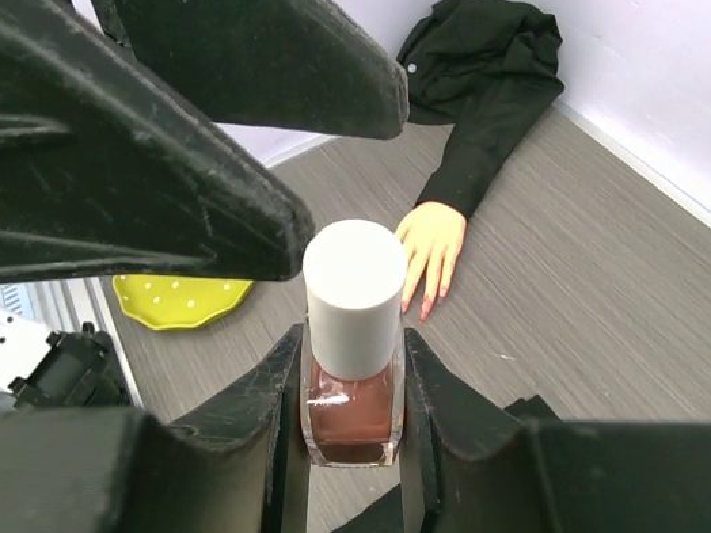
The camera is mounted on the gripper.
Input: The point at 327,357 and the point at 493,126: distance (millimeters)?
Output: roughly 707 millimeters
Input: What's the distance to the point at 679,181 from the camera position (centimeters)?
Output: Maybe 70.5 centimeters.
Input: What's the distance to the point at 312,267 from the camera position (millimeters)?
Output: Around 82 millimeters.
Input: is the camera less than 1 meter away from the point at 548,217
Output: yes
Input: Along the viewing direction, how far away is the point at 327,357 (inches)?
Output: 3.8 inches.
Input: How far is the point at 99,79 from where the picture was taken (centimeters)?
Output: Around 6.8 centimeters.
